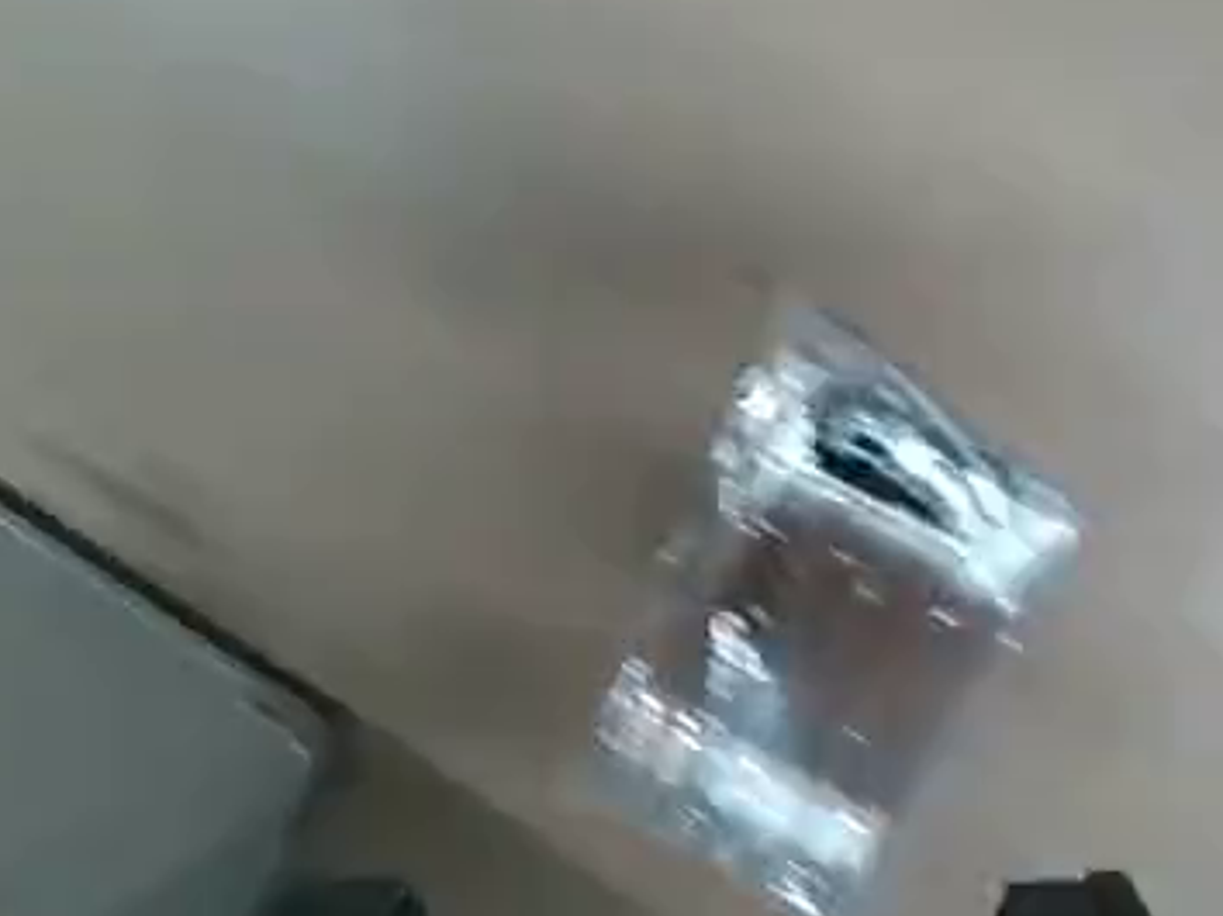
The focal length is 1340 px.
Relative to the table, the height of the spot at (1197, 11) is zero centimetres.
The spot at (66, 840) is nine centimetres above the table.
